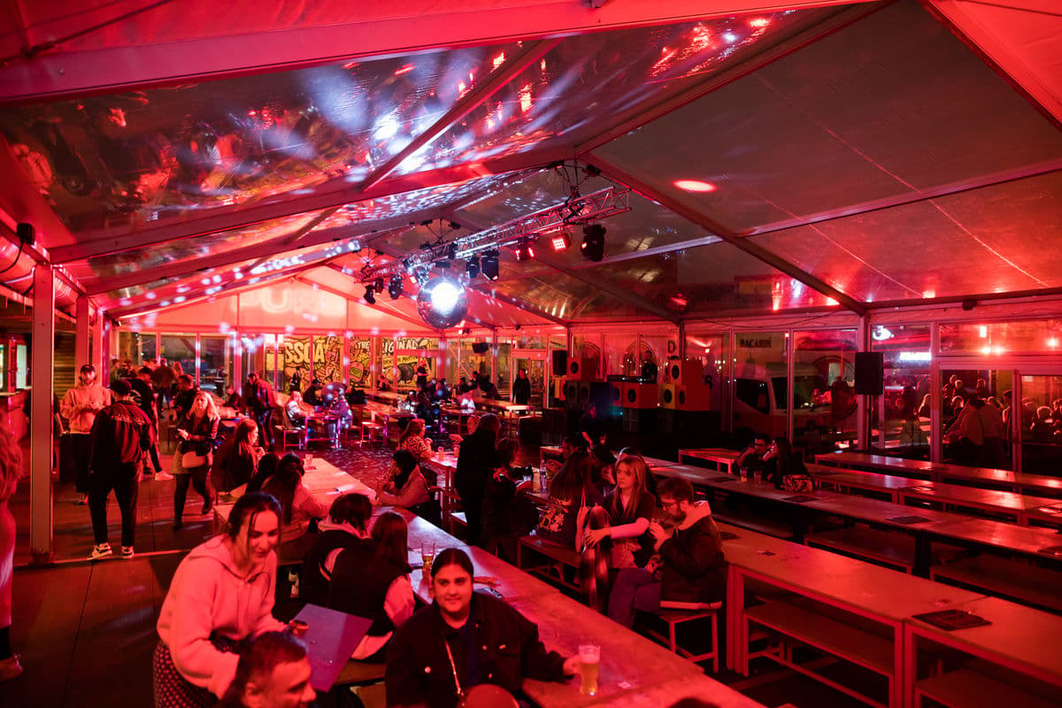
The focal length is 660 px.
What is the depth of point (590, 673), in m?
2.32
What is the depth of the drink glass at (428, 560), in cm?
367.5
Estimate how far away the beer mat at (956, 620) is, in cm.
297.9
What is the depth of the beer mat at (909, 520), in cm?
496.1
